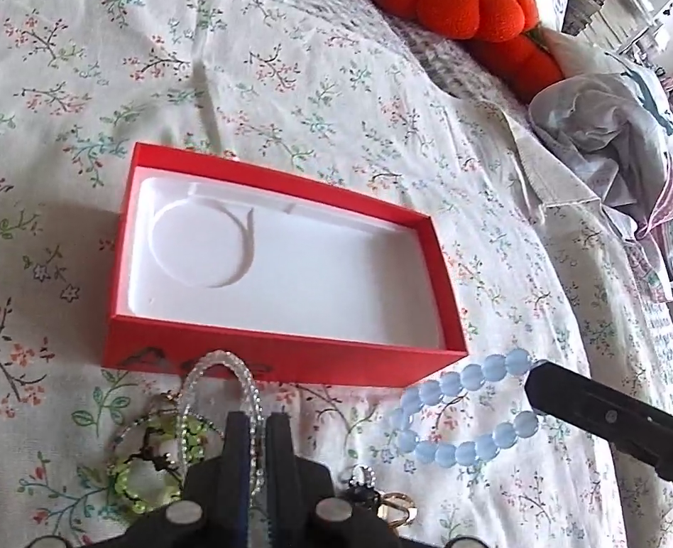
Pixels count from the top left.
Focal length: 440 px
Estimate the distance from the camera to the orange plush toy at pixel x=479, y=4. Use centimeters. Depth: 68.5 cm.
Are the camera and the open red box at pixel x=274, y=353 more than 40 cm apart? Write 1 for yes and 0 for no. 0
Guess how far the spot at pixel x=232, y=17 is from the lens. Use centimeters. 36.0 cm.
